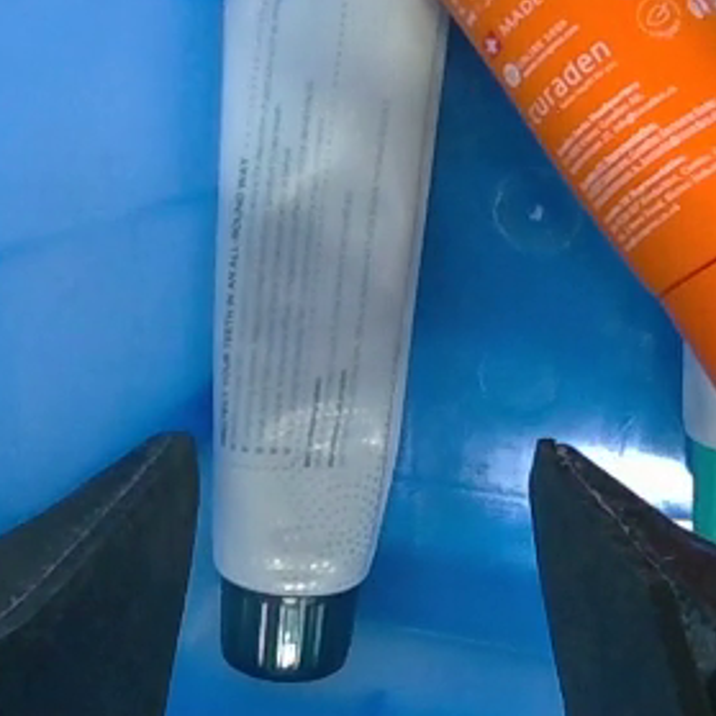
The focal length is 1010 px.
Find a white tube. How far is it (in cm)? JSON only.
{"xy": [332, 26], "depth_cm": 17.6}
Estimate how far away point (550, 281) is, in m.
0.195
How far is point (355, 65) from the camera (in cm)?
17.6
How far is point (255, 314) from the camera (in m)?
0.186
